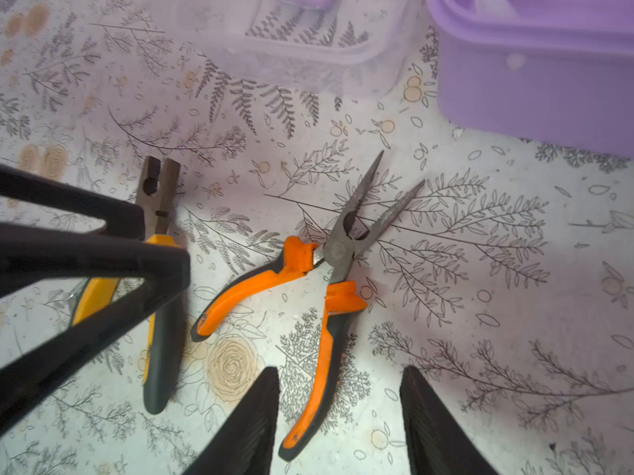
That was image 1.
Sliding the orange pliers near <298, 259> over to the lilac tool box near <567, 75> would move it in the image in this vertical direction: up.
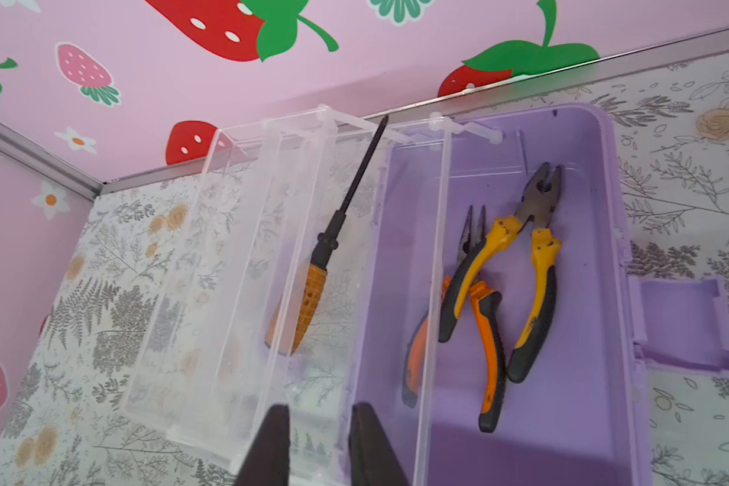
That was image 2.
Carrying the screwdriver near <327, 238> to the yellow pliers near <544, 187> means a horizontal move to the right in the frame.
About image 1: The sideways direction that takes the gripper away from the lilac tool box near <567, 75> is left.
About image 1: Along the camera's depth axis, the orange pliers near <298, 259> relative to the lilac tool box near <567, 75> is farther.
